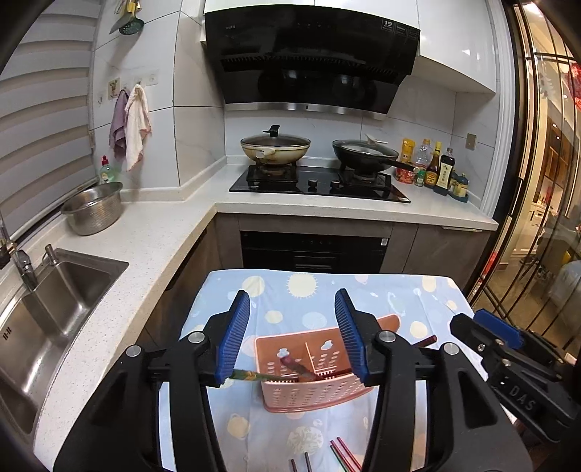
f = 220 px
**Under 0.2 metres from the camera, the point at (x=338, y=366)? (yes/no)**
No.

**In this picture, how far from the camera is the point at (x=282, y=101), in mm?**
About 1018 millimetres.

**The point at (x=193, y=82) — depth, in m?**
About 0.677 metres.

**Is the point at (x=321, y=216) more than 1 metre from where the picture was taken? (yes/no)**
No.

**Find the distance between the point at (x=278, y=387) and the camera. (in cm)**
About 19.5 centimetres.

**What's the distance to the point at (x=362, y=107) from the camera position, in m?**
About 1.003 metres.

